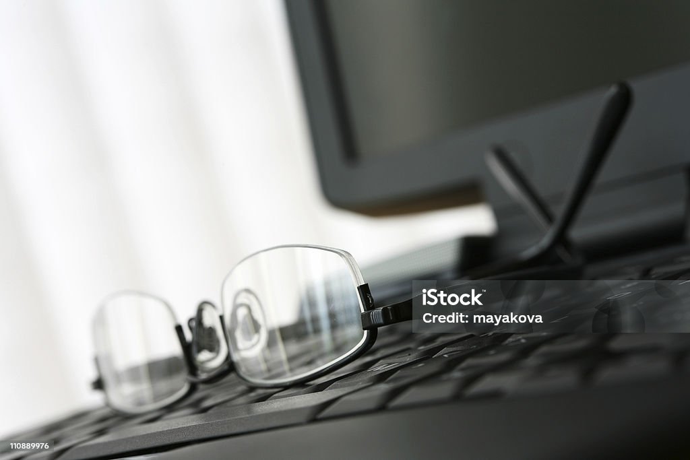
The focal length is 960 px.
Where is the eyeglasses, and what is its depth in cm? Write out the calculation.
Position in the image: (296, 306)
Endpoints: (97, 384), (619, 128)
Size in the image = √((619 − 97)² + (384 − 128)²) = 581 px
Actual size ≈ 16.4 cm
Depth = focal length × actual size ÷ size in the image = 960 × 16.4 ÷ 581 = 27.1 cm
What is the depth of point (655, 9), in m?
0.344
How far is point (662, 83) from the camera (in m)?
0.341
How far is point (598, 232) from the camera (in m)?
0.359
